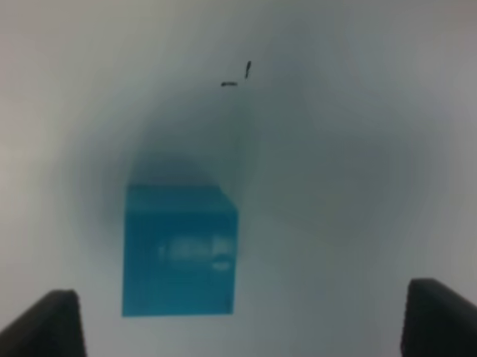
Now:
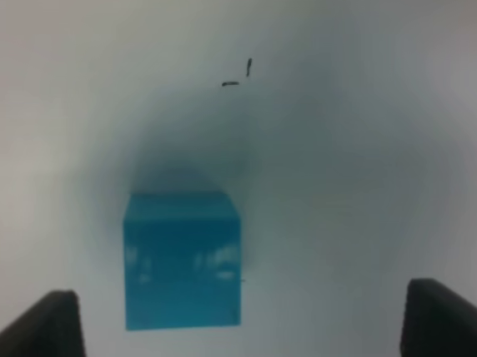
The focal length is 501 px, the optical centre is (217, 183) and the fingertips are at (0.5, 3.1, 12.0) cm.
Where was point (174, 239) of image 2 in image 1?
[172, 230]
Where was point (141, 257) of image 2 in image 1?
[140, 248]
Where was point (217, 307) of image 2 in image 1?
[211, 297]
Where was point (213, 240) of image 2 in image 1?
[210, 232]
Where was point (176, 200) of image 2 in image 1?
[172, 194]
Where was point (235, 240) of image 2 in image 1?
[232, 233]
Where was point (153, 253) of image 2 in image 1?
[150, 244]
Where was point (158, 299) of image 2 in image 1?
[155, 288]
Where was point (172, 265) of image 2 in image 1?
[169, 255]
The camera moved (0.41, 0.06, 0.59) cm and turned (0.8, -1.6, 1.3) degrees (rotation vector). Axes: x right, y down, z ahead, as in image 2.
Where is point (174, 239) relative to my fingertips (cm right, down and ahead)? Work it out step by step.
Match in image 1: (172, 230)
Lens distortion: small
With the camera's turn undone = (172, 230) rotated by (-0.8, 1.6, -1.3) degrees = (187, 238)
Parallax in x = 187 - 174 = 13 px
Pixels from centre = 187 - 217 = -30 px
Depth = (focal length × move right - pixels from centre × move ahead) / parallax = (501 × 0.41 - (-30) × 0.59) / 13 = (205.41 - (-17.7)) / 13 = 223.11 / 13 = 17.2 cm
Right of the camera = (x - centre x) × depth / focal length = (174 - 217) × 17.2 / 501 = -1.5 cm
Down from the camera = (y - centre y) × depth / focal length = (239 - 183) × 17.2 / 501 = 1.9 cm
Offset = (right, down, depth) - fingertips = (-1.5, 1.9, 17.2) - (0.5, 3.1, 12.0) = (-2.0, -1.2, 5.2) cm
Is that point where the fingertips would close? no
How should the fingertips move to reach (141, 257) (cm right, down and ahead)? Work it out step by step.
Match in image 1: (140, 248)
Lens distortion: small
With the camera's turn undone = (140, 248) rotated by (-0.8, 1.6, -1.3) degrees = (156, 256)
Parallax in x = 156 - 141 = 15 px
Pixels from centre = 156 - 217 = -61 px
Depth = (focal length × move right - pixels from centre × move ahead) / parallax = (501 × 0.41 - (-61) × 0.59) / 15 = (205.41 - (-35.99)) / 15 = 241.4 / 15 = 16.1 cm
Right of the camera = (x - centre x) × depth / focal length = (141 - 217) × 16.1 / 501 = -2.4 cm
Down from the camera = (y - centre y) × depth / focal length = (257 - 183) × 16.1 / 501 = 2.4 cm
Offset = (right, down, depth) - fingertips = (-2.4, 2.4, 16.1) - (0.5, 3.1, 12.0) = (-2.9, -0.7, 4.1) cm
Is that point where the fingertips would close? no
